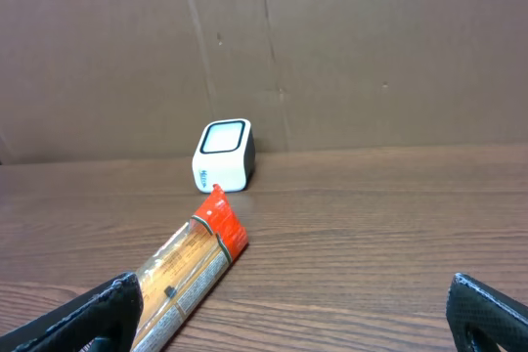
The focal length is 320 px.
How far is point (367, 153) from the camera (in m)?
0.603
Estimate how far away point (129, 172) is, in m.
0.681
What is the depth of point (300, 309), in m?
0.305
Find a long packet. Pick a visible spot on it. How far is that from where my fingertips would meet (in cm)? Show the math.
Where the fingertips would meet: pixel (291, 291), depth ~ 9.5 cm
Long packet: pixel (181, 272), depth ~ 29.9 cm
Forward = object depth - fingertip depth = 29.9 - 9.5 = 20.4 cm
Right of the fingertips ~ -10.5 cm
Down from the fingertips ~ 5.7 cm
Total distance = sqrt(forward**2 + right**2 + down**2) = sqrt(20.4**2 + (-10.5)**2 + 5.7**2) = 23.6 cm
